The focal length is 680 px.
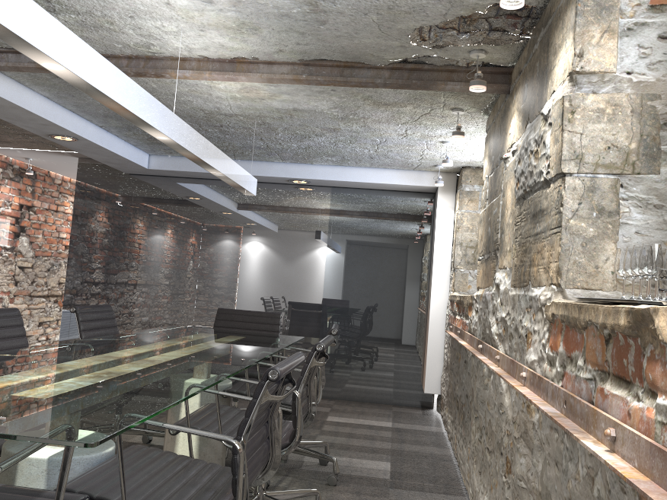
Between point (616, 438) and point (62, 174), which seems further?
point (62, 174)

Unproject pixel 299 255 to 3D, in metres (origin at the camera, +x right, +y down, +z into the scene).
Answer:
(-0.33, 0.05, 6.51)

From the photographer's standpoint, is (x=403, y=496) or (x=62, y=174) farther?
(x=62, y=174)

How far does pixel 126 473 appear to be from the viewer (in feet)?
6.53

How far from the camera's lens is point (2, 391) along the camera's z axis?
5.92 feet

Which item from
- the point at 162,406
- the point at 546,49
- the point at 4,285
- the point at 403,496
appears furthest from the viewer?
the point at 4,285

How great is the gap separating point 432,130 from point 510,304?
2044 mm

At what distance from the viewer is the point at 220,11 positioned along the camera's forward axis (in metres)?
2.77

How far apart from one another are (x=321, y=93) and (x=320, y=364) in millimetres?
1758

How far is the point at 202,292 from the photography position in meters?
6.58

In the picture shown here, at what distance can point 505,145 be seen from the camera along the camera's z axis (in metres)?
3.19

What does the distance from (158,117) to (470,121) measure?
220 centimetres

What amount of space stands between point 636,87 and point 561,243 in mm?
509

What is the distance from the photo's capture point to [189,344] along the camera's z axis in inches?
134

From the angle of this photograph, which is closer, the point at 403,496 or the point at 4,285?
the point at 403,496

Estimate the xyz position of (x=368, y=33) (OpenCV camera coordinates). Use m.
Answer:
(0.15, -0.93, 2.87)

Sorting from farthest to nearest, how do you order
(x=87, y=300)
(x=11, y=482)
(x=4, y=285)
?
(x=87, y=300) > (x=4, y=285) > (x=11, y=482)

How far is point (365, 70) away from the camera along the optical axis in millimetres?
3316

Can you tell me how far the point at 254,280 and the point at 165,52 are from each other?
3452 millimetres

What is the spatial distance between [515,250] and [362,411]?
3471 millimetres

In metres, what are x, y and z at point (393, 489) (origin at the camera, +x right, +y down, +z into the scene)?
(0.32, 1.28, 3.65)

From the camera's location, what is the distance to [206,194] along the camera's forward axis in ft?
21.8

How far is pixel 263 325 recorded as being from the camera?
4.83m
